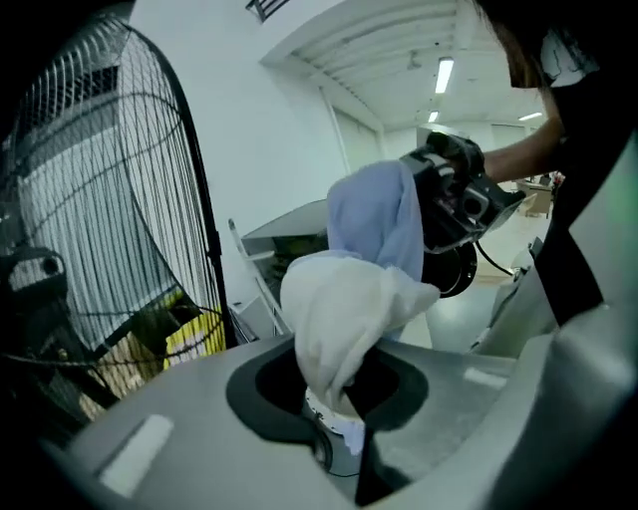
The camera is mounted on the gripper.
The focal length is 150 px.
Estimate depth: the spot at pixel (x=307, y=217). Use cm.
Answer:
58.6 centimetres
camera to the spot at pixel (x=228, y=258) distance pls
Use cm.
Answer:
85.7 centimetres
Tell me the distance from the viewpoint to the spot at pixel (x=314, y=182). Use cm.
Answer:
146.5 centimetres
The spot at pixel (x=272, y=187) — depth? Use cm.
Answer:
107.7 centimetres
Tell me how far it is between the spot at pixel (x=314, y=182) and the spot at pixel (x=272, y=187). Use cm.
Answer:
54.7 centimetres
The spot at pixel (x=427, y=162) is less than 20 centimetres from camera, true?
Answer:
yep
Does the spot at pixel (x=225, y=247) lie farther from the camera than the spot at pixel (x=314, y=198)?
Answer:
nope
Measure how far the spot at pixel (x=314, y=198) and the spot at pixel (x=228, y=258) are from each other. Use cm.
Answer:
101.0 centimetres
